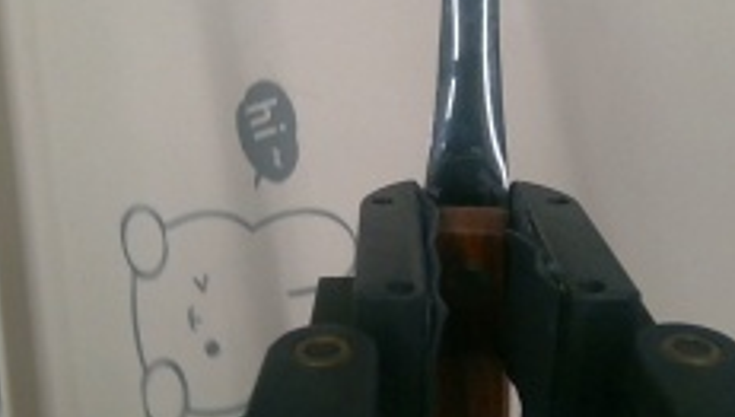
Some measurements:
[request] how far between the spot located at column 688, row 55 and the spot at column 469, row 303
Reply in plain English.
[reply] Close to 16.7 cm.
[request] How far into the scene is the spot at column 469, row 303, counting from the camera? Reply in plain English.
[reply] About 8.4 cm from the camera.
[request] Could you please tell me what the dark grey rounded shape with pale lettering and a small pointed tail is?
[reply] A printed speech bubble
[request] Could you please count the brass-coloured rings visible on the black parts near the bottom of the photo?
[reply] There are two brass-coloured rings.
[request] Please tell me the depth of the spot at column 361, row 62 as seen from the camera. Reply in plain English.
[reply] 21.8 cm or so.
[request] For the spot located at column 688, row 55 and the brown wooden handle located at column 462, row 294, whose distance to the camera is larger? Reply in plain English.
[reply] The spot located at column 688, row 55 is the farther one.
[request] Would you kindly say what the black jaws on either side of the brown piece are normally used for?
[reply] They are used for gripping and holding objects.
